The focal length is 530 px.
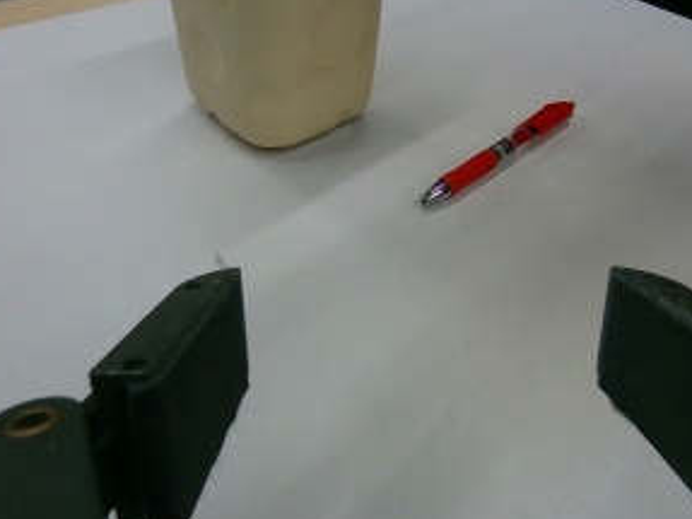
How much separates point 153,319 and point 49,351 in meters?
0.14

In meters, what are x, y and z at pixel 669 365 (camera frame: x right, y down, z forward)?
(0.051, 0.017, 0.079)

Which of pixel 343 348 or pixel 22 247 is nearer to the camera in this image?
pixel 343 348

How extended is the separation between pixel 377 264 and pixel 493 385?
7.2 cm

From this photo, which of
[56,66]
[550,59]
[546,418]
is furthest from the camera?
[550,59]

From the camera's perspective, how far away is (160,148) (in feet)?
0.91

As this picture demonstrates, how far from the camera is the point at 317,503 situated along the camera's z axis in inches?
6.32

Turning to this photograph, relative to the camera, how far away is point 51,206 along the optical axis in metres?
0.24

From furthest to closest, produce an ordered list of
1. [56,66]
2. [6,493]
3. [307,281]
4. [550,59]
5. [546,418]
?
[550,59] → [56,66] → [307,281] → [546,418] → [6,493]

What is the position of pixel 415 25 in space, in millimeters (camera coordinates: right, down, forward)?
(56, -184, 410)

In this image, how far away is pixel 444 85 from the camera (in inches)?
13.60

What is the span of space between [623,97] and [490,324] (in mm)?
241

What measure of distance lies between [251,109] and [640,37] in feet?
1.19

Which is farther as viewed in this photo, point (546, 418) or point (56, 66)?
point (56, 66)

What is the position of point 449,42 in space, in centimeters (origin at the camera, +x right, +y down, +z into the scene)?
(7.9, -16.4, 39.2)

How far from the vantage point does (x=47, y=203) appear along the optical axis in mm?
245

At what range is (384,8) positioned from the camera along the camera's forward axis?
1.406 ft

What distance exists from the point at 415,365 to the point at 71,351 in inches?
4.91

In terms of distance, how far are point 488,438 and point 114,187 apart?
20.1cm

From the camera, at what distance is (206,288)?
91mm

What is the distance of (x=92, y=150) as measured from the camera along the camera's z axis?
27.3cm

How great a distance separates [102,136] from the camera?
282mm

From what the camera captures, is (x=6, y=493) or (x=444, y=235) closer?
(x=6, y=493)
